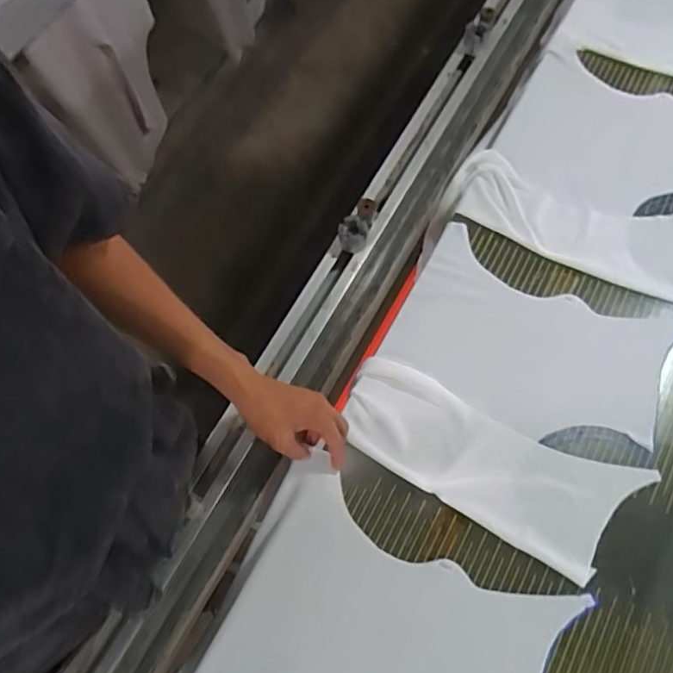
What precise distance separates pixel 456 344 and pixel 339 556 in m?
0.31

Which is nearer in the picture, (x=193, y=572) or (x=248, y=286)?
(x=193, y=572)

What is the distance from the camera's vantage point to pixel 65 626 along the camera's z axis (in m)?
0.46

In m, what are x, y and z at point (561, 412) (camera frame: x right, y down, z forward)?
(0.286, 0.099, 0.691)

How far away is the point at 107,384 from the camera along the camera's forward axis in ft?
1.24

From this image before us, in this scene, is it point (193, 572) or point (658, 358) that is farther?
point (658, 358)

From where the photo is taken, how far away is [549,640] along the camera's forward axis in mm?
566

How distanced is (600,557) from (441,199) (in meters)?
0.55

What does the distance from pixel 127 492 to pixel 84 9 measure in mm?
1205

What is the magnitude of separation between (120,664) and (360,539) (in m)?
0.29

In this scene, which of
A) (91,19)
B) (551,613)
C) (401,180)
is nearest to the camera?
(551,613)

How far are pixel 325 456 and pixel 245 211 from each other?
1.41 meters

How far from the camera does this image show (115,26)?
1326 mm

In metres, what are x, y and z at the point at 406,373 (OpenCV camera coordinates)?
(0.092, 0.052, 0.719)

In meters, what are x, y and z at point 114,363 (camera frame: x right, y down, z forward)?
(-0.140, 0.021, 0.375)

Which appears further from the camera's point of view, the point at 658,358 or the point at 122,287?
the point at 658,358

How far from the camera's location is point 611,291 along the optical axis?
2.503ft

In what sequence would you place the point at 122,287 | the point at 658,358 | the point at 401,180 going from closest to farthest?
the point at 122,287 → the point at 658,358 → the point at 401,180

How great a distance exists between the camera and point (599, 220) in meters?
0.81

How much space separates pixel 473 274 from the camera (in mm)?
792

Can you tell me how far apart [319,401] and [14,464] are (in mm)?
344

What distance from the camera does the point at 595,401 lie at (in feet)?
2.28

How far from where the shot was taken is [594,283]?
77.1cm
